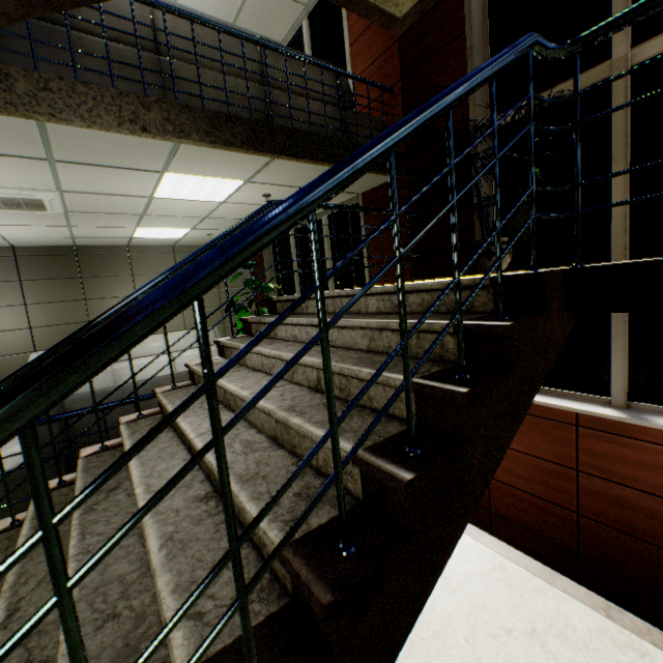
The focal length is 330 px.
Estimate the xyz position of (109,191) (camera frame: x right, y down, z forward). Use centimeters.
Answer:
(-283, -179, 422)

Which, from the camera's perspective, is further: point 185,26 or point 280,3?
point 280,3

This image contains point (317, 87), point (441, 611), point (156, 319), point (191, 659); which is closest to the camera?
point (156, 319)

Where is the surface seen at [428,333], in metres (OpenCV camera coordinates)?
(0.44, 0.01, 1.51)

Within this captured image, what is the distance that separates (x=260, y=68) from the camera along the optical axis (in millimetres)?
3686

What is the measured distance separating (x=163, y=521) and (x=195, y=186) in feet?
13.7

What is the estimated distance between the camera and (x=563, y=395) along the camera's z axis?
367 cm

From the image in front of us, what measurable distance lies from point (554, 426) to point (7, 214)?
7.67 m

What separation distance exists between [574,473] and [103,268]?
9.33m

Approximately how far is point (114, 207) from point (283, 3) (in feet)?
15.3

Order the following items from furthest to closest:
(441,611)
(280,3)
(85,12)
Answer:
1. (280,3)
2. (441,611)
3. (85,12)

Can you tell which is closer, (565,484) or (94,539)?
(94,539)

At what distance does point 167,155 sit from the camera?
3.40 metres

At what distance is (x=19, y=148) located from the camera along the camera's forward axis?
2963mm

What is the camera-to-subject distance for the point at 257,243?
70cm

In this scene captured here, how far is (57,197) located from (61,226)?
191 centimetres

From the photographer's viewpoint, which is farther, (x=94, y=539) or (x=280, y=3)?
(x=280, y=3)

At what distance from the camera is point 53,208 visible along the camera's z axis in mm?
4504

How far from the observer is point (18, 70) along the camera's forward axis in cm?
229

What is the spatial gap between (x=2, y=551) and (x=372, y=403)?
2.56m

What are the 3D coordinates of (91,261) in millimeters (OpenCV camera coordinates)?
(-5417, -1580, 7488)

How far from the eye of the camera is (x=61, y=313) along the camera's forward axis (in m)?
7.22

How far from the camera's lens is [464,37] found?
12.4 ft
